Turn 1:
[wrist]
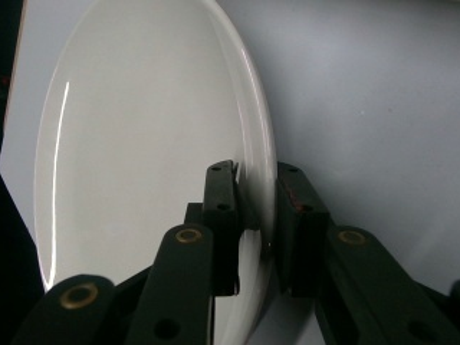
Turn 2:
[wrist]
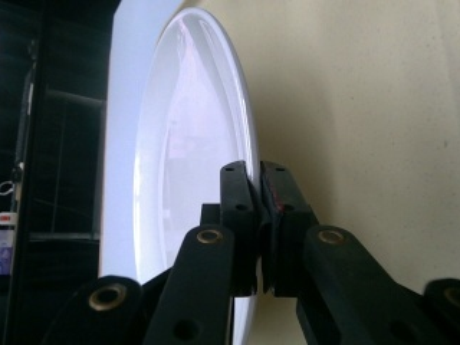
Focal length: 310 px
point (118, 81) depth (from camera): 49 centimeters
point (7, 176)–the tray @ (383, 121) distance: 180 centimeters
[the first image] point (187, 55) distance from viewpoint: 13 centimeters
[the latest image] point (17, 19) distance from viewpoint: 149 centimeters
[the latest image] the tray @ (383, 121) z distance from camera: 14 centimeters
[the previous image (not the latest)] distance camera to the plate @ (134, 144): 17 centimeters
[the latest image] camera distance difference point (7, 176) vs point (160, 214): 125 centimeters
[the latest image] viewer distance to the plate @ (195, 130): 22 centimeters
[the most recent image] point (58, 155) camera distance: 161 centimeters
